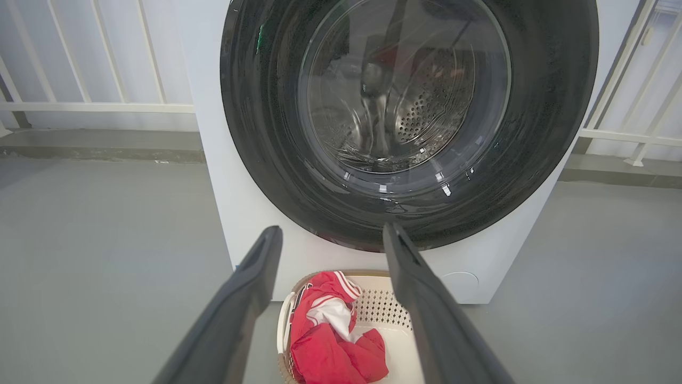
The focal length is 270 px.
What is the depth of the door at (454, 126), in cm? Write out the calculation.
True span ~ 45.2 cm
Endpoints: (228, 126), (578, 126)
Span in the image = 578 - 228 = 350 px
Distance = focal length * true span / span in the image = 270 * 45.2 / 350 = 34.9 cm
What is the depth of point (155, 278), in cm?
64.2
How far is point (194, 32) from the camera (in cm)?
32.0
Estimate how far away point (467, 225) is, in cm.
42.3
